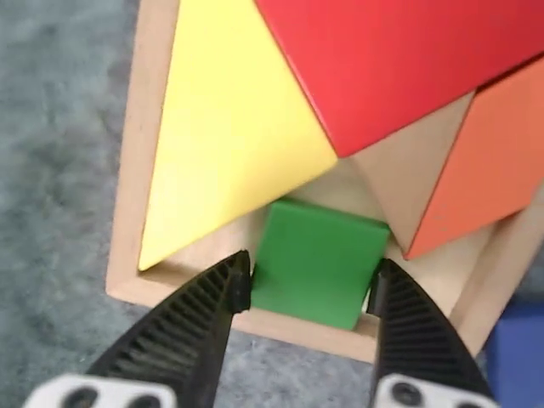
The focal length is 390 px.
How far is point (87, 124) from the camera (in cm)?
11.8
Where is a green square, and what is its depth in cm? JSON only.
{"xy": [320, 254], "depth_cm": 11.4}
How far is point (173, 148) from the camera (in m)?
0.11
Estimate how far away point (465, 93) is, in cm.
9.7
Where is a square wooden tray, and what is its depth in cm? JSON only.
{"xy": [471, 275], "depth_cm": 11.7}
